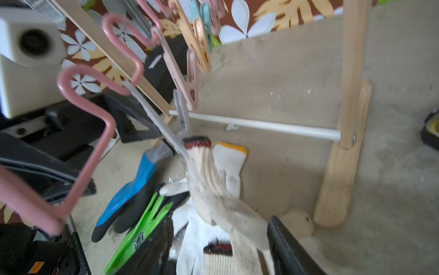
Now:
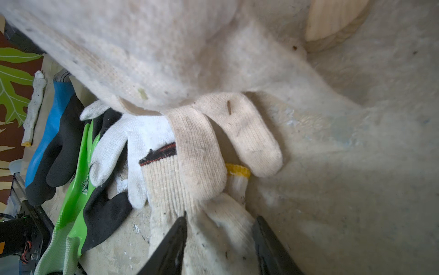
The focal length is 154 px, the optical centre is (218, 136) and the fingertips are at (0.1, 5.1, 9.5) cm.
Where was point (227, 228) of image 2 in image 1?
out of view
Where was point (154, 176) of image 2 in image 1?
[212, 265]
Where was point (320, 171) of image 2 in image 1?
out of view
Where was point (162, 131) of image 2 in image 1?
[217, 231]
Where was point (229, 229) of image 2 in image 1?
out of view
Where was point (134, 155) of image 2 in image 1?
[189, 236]
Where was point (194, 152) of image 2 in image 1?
[245, 263]
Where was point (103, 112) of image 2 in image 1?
[175, 194]
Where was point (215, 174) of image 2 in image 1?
out of view
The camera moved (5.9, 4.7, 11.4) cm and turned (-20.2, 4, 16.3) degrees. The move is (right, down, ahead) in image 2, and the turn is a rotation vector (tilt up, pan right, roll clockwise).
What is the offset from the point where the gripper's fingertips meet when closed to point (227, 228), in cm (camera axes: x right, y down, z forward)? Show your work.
Match in image 1: out of view, so can't triangulate
Depth ~ 9.7 cm
Right of the camera ~ 0.6 cm
Down from the camera ~ 5.3 cm
From the fingertips = (right, down, depth) - fingertips = (0.6, 5.3, 9.7) - (0.1, 5.1, 9.5) = (0.5, 0.2, 0.2) cm
Is that point where the fingertips would close? yes
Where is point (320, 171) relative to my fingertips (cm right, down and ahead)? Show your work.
Match in image 1: out of view, so can't triangulate
Depth ~ 9.3 cm
Right of the camera ~ 6.2 cm
Down from the camera ~ 1.9 cm
From the fingertips = (right, down, depth) - fingertips = (6.2, 1.9, 9.3) - (0.1, 5.1, 9.5) = (6.1, -3.2, -0.2) cm
Is that point where the fingertips would close? no
